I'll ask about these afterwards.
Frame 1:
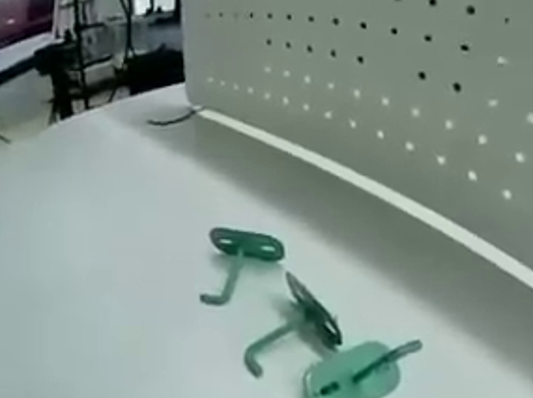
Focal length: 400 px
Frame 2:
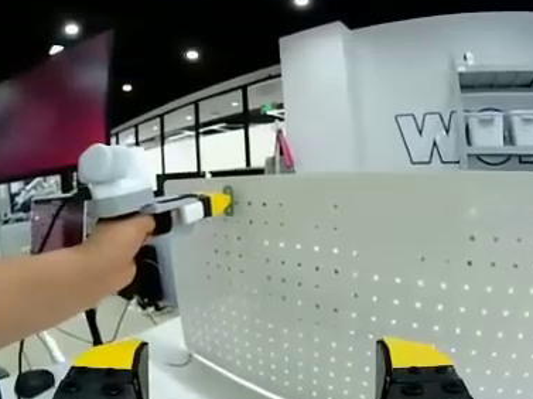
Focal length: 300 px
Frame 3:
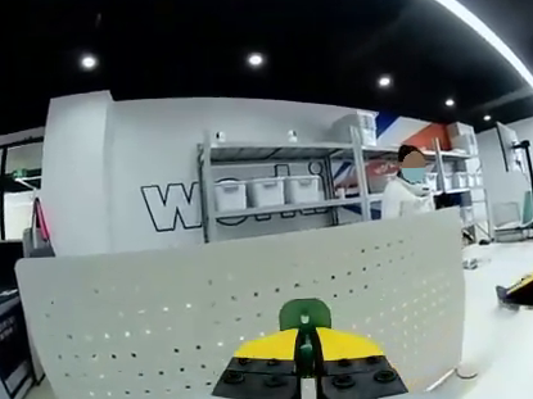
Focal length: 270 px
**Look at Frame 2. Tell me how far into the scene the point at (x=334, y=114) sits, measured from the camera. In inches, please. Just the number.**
100.7

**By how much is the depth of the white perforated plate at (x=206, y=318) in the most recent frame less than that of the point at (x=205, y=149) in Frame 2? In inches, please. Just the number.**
176.1

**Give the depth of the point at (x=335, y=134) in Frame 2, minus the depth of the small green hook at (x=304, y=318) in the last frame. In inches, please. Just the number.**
96.5

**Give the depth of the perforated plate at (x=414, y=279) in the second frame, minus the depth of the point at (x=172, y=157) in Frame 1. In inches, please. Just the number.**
-3.6

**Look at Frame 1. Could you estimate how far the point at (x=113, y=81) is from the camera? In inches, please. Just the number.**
167.0

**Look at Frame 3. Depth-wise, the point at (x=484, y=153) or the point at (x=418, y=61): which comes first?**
point at (x=418, y=61)

